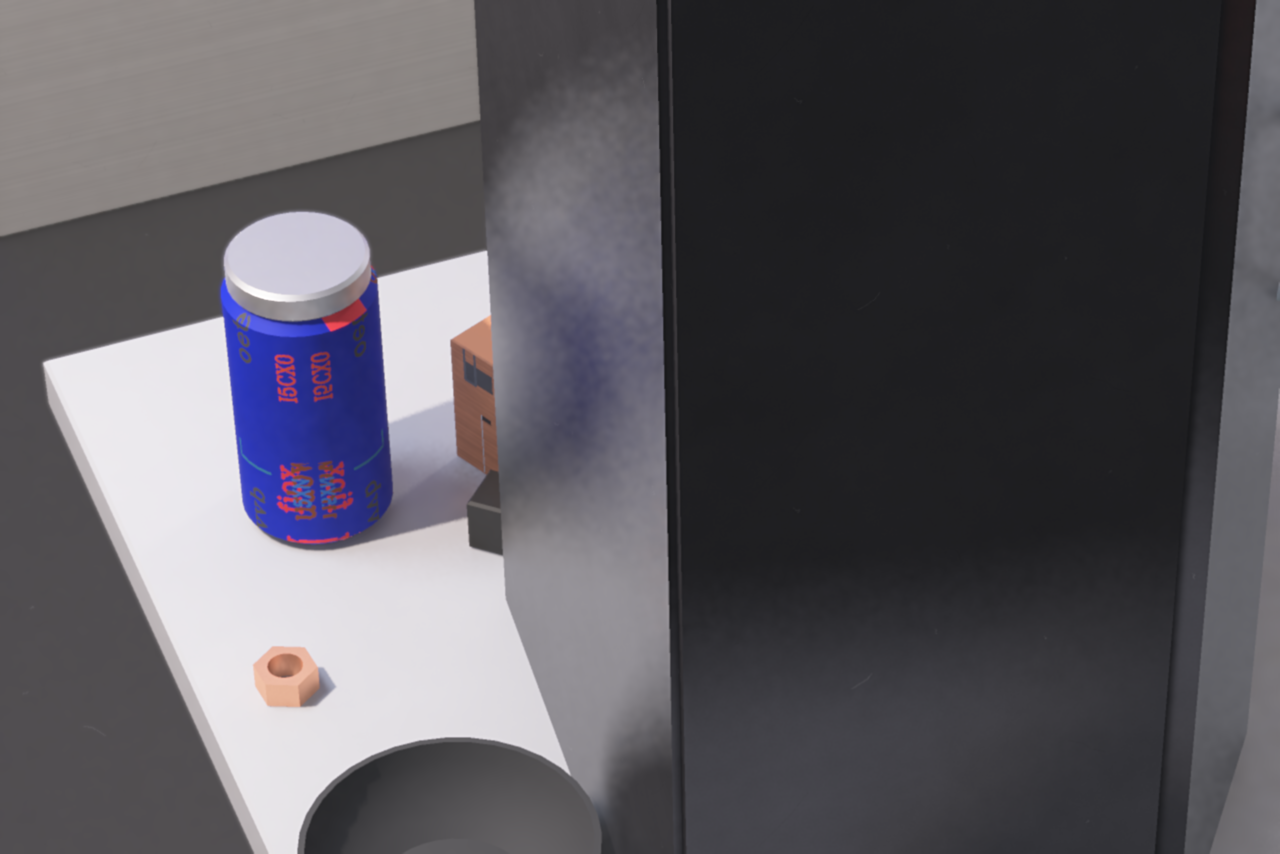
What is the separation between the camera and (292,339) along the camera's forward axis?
6.456 ft

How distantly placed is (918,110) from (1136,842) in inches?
15.72

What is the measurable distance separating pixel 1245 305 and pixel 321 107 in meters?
2.032

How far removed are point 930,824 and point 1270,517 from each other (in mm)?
383

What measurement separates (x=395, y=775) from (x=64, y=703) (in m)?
1.285

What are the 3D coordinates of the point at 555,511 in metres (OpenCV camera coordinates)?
(-0.036, 0.036, 1.843)

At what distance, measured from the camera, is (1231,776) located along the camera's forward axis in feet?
6.268

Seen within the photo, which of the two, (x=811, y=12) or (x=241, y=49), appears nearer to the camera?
(x=811, y=12)

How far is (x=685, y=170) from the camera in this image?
59.11 inches

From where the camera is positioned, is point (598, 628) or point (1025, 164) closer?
point (1025, 164)

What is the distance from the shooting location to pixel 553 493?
1.840 meters

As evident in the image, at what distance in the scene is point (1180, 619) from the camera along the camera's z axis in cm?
171.0

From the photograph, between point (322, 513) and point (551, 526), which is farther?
point (322, 513)

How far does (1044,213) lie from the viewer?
1.556 metres

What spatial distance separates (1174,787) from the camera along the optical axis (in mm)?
1767

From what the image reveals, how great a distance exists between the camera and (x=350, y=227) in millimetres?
1996

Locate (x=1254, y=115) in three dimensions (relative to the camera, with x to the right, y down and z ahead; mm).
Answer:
(221, -112, 1572)
